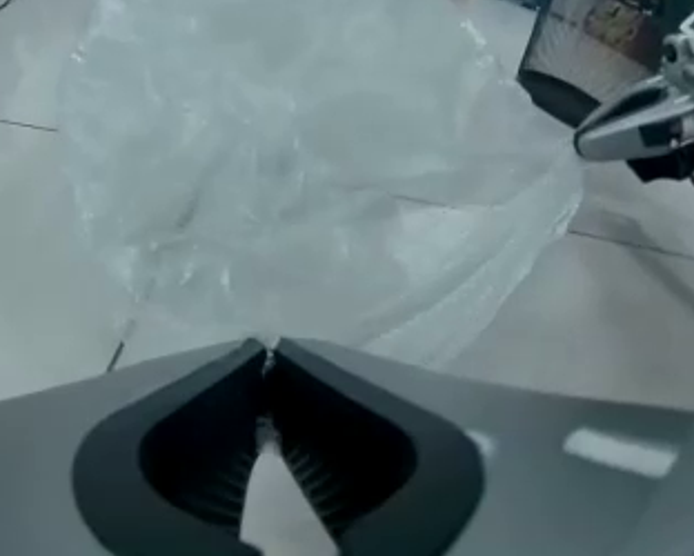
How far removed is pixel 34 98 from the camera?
0.20 meters

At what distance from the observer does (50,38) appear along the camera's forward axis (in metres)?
0.28

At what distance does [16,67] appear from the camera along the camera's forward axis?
21.9 cm

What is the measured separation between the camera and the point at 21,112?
0.610 feet
